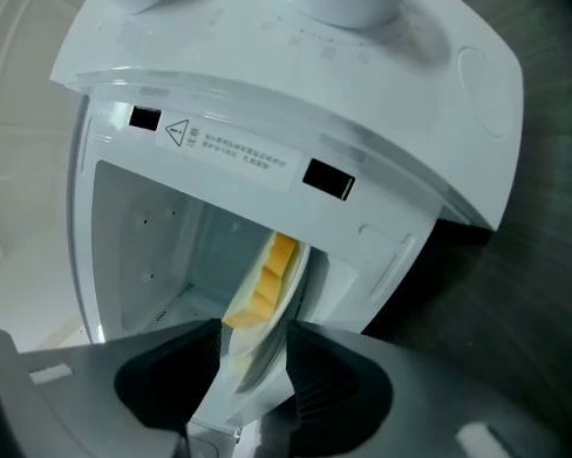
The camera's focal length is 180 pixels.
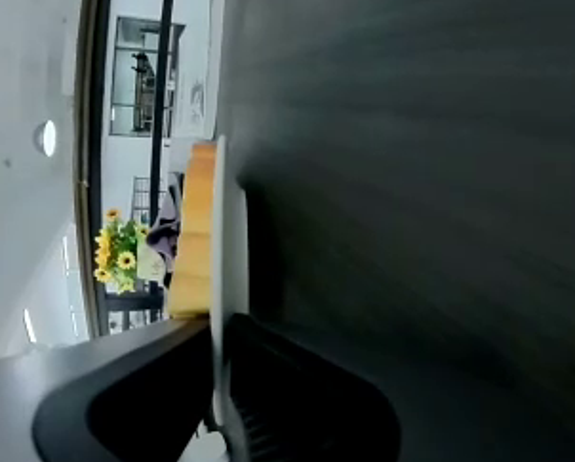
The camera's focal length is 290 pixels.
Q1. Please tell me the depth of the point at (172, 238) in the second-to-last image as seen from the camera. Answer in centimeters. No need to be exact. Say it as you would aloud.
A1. Twenty-eight centimetres.

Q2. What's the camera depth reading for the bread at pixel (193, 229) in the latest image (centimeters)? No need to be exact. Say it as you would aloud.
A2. Eleven centimetres.

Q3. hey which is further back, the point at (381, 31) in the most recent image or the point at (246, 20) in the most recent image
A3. The point at (246, 20) in the most recent image.

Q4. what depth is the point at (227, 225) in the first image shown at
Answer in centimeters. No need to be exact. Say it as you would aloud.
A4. Thirty-two centimetres.

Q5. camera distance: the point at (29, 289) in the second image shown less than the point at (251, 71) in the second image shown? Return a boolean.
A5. False

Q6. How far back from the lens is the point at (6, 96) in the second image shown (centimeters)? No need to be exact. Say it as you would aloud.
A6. Two hundred seventy-three centimetres.

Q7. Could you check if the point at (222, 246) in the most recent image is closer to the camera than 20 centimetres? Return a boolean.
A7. True

